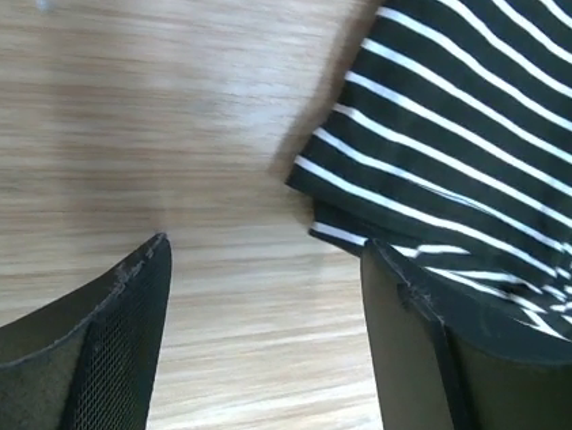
Work out how far the point at (200, 178) is from the camera's viewpoint.
Roughly 15 cm from the viewpoint.
Range to the point at (103, 283)?
That's 11 cm.
Check: the point at (421, 70) nearer than 6 cm to camera? Reply YES or NO.
NO
